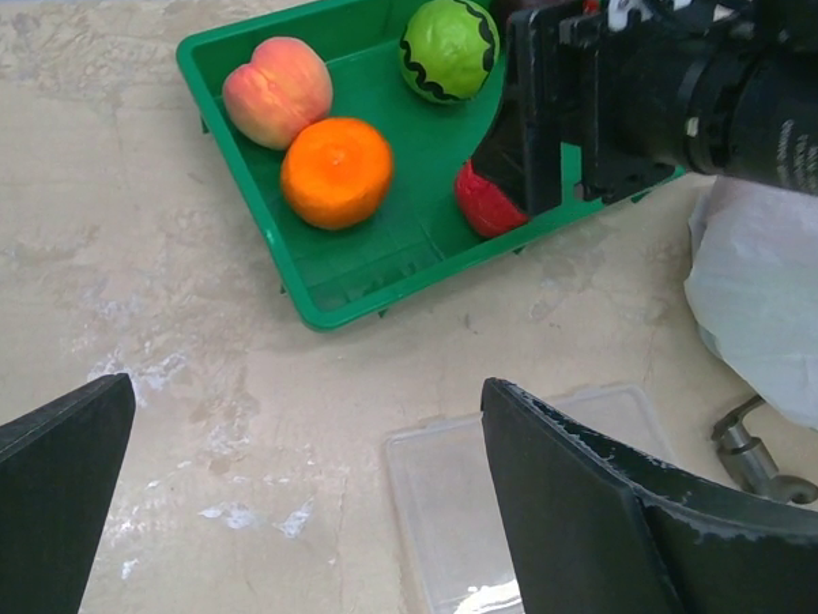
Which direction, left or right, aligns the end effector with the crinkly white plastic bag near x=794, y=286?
right

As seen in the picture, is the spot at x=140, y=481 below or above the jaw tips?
below

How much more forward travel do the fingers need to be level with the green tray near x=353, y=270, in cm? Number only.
23.1

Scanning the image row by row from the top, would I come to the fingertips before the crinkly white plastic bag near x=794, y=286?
no

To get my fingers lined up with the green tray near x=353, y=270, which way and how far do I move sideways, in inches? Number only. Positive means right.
0.9

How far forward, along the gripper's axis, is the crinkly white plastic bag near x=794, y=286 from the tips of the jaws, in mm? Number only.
185

